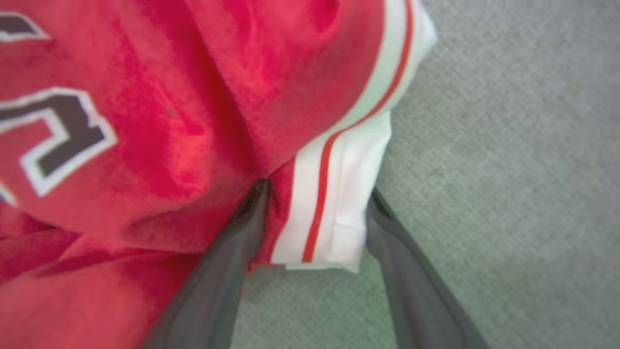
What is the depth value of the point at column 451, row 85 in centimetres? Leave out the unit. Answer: 8.5
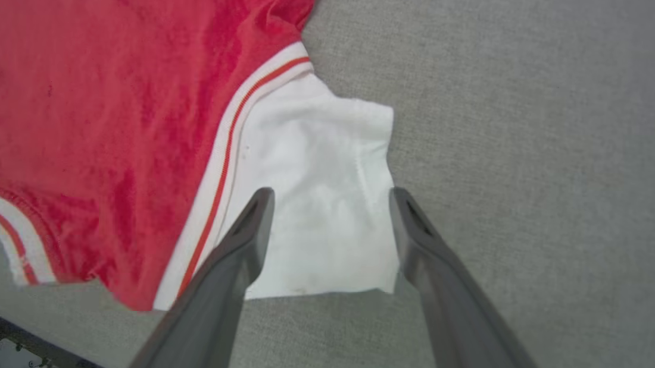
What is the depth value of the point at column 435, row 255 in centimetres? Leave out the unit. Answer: 7.7
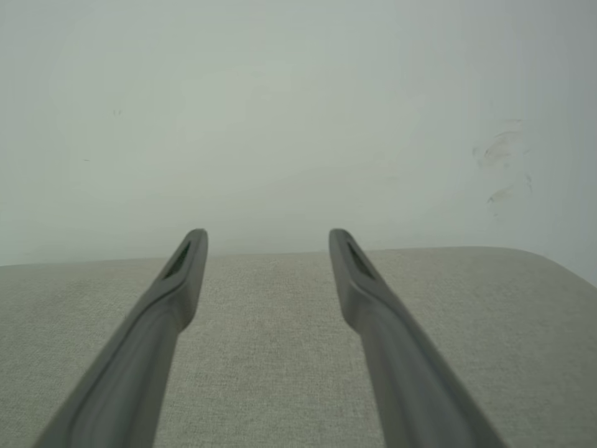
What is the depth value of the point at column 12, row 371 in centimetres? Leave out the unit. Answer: 26.7
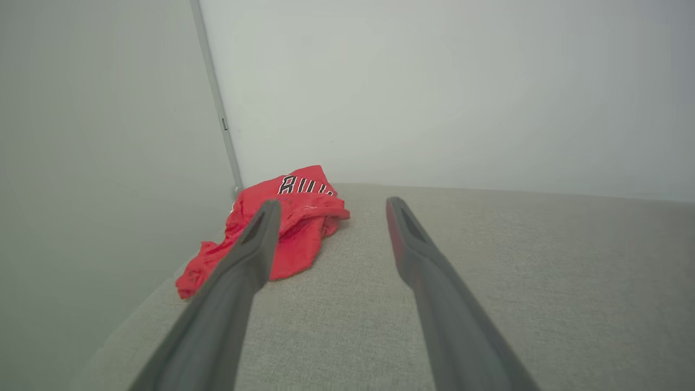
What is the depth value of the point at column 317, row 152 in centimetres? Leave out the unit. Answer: 77.8
